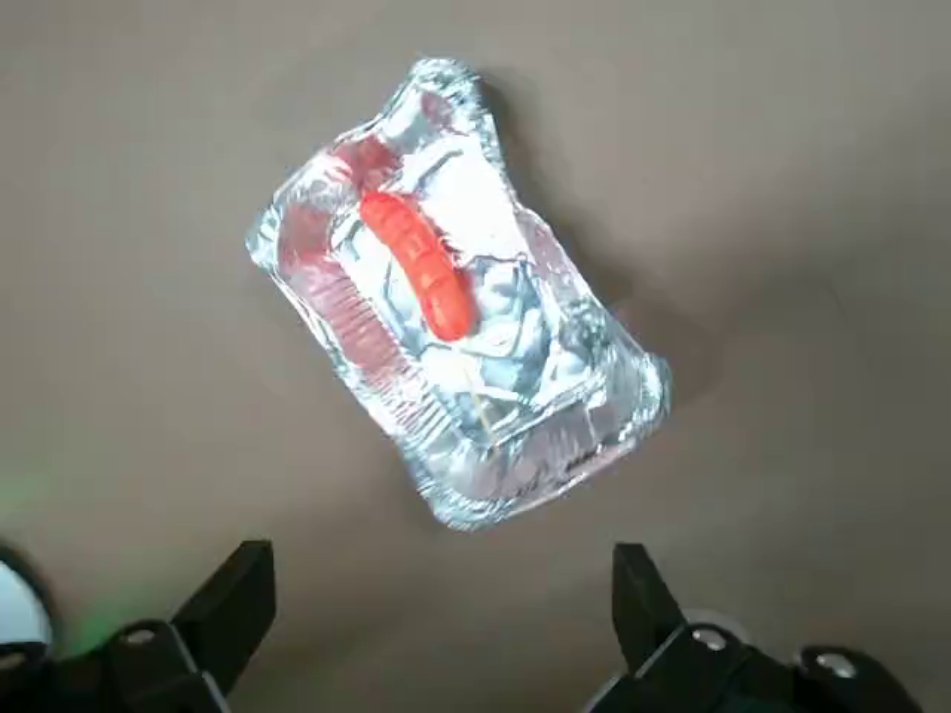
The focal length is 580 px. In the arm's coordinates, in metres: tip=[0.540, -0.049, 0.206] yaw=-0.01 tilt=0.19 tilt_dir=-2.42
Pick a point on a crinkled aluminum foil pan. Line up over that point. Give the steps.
Crinkled aluminum foil pan: pixel (520, 447)
Going straight down, the gripper lands at: (517, 364)
Error right in the image ≈ 0.003 m
Error up in the image ≈ -0.049 m
Image right, in the arm's axes = (cos(yaw), sin(yaw)) = (cos(-0.01), sin(-0.01)) = (1.000, -0.010)
Image up, in the arm's axes = (-sin(yaw), cos(yaw)) = (0.010, 1.000)
Move = error right × image right + error up × image up = 0.003 × (1.000, -0.010) + (-0.049) × (0.010, 1.000) = (0.003, -0.049) m
Target = tip + move = (0.540, -0.049) + (0.003, -0.049) = (0.543, -0.098) m
Distance to move = √(0.003² + (-0.049)²) = 0.049 m
Already lined up (within 0.02 m)? 0.049 ≥ 0.02, so no
